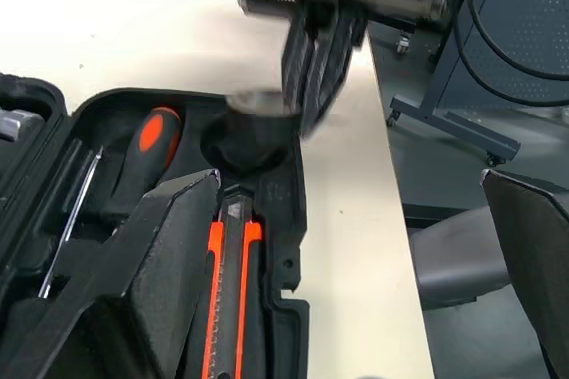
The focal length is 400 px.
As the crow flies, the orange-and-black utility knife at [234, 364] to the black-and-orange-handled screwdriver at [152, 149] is 12.9 cm.
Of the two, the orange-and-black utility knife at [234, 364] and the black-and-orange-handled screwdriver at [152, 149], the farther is the black-and-orange-handled screwdriver.
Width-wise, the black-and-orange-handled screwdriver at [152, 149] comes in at 2.3 cm.
